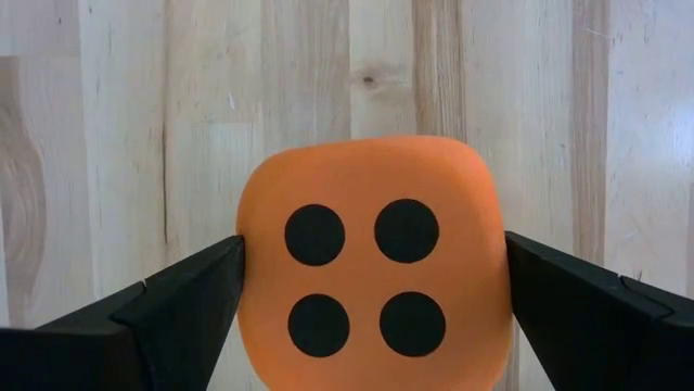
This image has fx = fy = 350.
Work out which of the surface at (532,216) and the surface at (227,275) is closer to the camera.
surface at (227,275)
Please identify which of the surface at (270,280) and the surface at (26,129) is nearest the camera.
surface at (270,280)
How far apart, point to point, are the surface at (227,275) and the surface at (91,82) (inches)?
5.3
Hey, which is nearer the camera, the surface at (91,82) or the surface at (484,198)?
surface at (484,198)
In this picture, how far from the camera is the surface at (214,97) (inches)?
6.5
